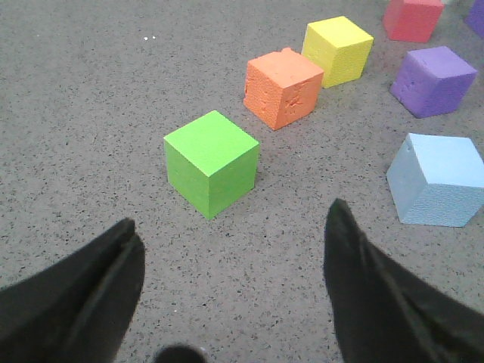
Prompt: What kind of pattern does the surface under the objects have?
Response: Fine dark speckles

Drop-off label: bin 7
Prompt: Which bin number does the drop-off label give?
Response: Bin 7

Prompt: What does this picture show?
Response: It shows a set of colourful blocks on a grey surface, seen from just behind a dark gripper.

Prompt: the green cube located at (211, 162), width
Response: Around 8.7 centimetres.

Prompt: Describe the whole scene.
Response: Several plain coloured blocks, including green, orange, yellow, red, purple and light blue ones, are spread over a grey speckled surface. Most of them sit toward the top and right of the view. Dark, blurry gripper fingers reach in from the bottom of the picture.

